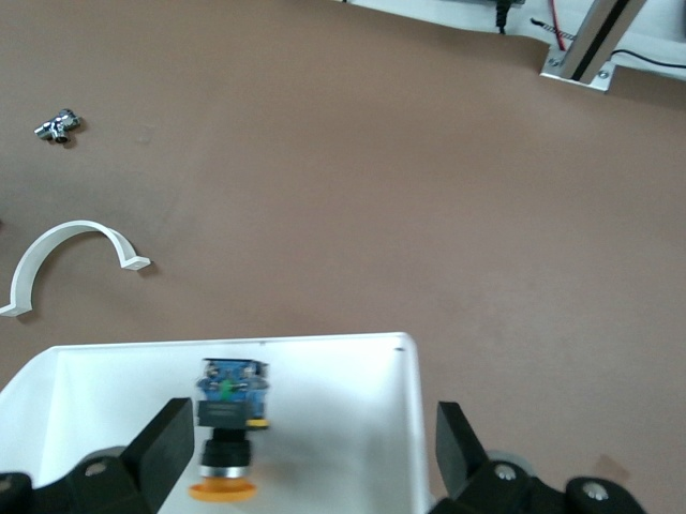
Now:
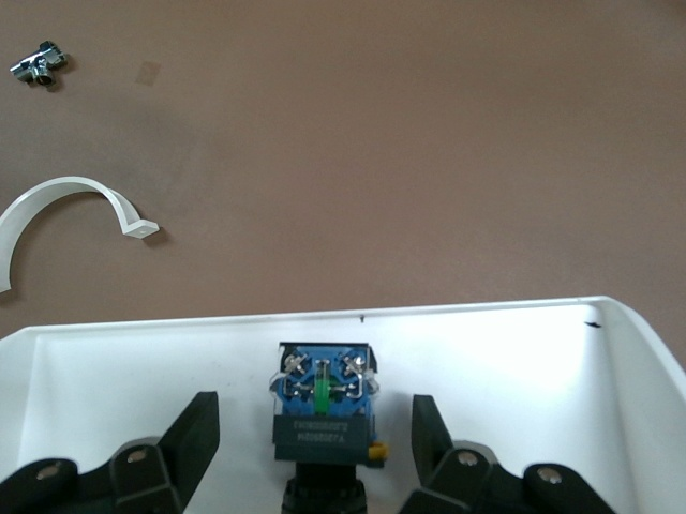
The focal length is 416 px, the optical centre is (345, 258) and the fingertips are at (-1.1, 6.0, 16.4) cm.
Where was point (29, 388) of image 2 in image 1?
[53, 388]
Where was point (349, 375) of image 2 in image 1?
[242, 378]
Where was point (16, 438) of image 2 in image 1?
[44, 424]
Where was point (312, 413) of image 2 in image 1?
[218, 399]
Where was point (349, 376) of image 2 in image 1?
[242, 378]
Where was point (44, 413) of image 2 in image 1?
[63, 405]
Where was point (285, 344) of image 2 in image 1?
[208, 359]
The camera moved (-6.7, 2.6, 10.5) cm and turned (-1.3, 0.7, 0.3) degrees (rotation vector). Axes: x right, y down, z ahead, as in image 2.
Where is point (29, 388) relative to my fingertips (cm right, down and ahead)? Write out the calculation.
Same point in image 1: (53, 388)
Lens distortion: small, but the parallax is too slight for a reliable depth
Depth ≈ 20.0 cm
Right of the camera ≈ -15.4 cm
Down from the camera ≈ 6.3 cm
Offset = (right, down, depth) - fingertips = (-15.4, 6.3, 20.0) - (-1.1, 6.0, 16.4) = (-14.3, 0.3, 3.6) cm
Would the fingertips close on that exact spot? no
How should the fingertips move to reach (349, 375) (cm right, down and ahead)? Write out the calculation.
Same point in image 1: (242, 378)
Lens distortion: small
With the camera's turn undone = (242, 378) rotated by (1.3, -0.7, -0.3) degrees = (238, 369)
Disparity in x = 238 - 349 = -111 px
Pixels from centre = 238 - 345 = -107 px
Depth = (focal length * move right - pixels from centre * move ahead) / disparity = (416 * (-6.7) - (-107) * 10.5) / (-111) = (-2787.2 - (-1123.5)) / (-111) = -1663.7 / (-111) = 15.0 cm
Right of the camera = (x - centre x) * depth / focal length = (349 - 345) * 15.0 / 416 = 0.1 cm
Down from the camera = (y - centre y) * depth / focal length = (375 - 258) * 15.0 / 416 = 4.2 cm
Offset = (right, down, depth) - fingertips = (0.1, 4.2, 15.0) - (-1.1, 6.0, 16.4) = (1.2, -1.8, -1.4) cm
Would the fingertips close on that exact spot? no
